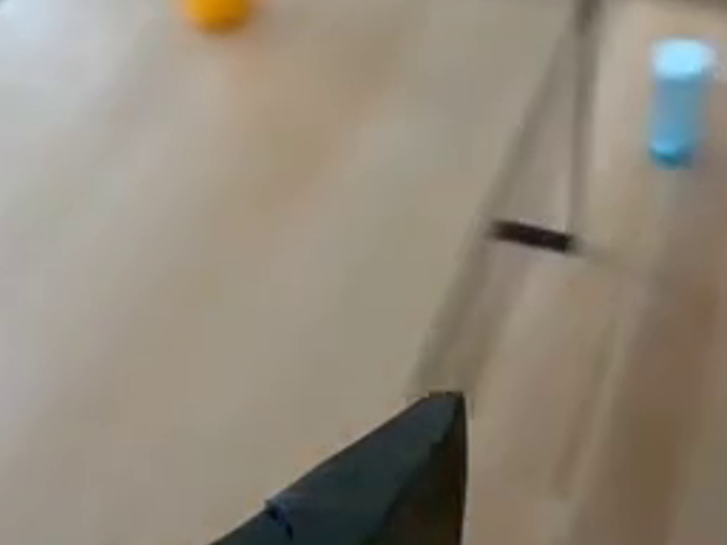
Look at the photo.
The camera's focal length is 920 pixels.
Q1. Depth reading at the spot at <705, 427> (inches)?
A1. 14.3 inches.

Q2. Camera-to-spot at <4, 469> range (inches)?
A2. 9.2 inches.

Q3. Measure how much further back the spot at <694, 168> is relative to the spot at <4, 512>. Measure in inches.
A3. 8.9 inches.

Q4. Guess how far the spot at <117, 268> is from the lens. Measure in inches.
A4. 10.5 inches.

Q5. If I drew a straight line from the spot at <705, 427> to the spot at <4, 512>, how long would it be (inches)?
A5. 10.2 inches.

Q6. Where along the depth axis is the spot at <682, 29>, counting from the camera (inches)?
A6. 20.6 inches.

